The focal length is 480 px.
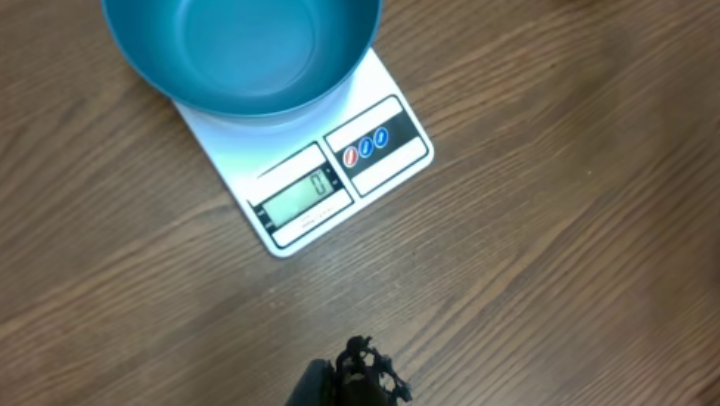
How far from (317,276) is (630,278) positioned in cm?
26.9

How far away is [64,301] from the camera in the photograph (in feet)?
1.105

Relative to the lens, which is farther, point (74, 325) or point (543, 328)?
point (543, 328)

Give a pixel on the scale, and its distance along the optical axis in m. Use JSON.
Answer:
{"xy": [310, 176], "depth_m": 0.362}

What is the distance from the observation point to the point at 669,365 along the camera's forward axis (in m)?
0.410

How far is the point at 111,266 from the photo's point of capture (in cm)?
34.6

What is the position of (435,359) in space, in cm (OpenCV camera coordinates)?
(6.0, 12.4, 37.8)

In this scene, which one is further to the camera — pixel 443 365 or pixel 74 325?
pixel 443 365

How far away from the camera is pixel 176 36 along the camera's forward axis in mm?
334

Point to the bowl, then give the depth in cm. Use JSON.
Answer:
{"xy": [242, 24], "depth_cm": 34.7}

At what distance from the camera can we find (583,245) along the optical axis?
412mm

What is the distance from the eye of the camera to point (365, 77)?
0.375m

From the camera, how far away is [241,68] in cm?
34.5

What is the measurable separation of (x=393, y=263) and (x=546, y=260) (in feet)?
0.432

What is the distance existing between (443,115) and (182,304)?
25.7 centimetres

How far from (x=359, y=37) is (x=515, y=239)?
0.684 ft

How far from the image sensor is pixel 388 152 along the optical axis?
1.232ft

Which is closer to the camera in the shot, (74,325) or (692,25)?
(74,325)

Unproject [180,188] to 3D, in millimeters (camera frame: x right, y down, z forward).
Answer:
(-137, -11, 362)
